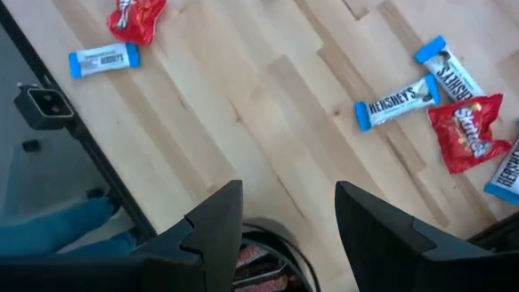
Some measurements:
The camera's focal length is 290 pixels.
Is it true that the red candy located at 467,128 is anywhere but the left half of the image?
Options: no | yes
yes
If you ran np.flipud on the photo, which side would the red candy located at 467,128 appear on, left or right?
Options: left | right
right
